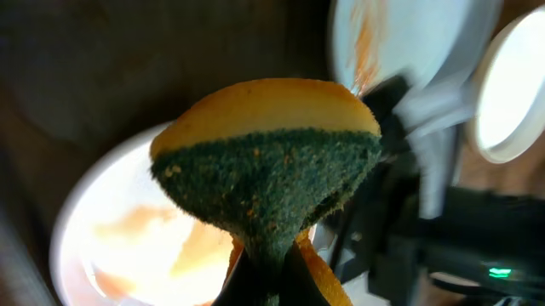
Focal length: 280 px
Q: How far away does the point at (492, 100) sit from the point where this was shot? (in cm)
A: 33.2 centimetres
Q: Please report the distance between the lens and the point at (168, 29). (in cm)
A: 17.1 centimetres
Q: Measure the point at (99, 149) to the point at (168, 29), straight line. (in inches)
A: 3.4 inches
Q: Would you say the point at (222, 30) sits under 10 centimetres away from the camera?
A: no
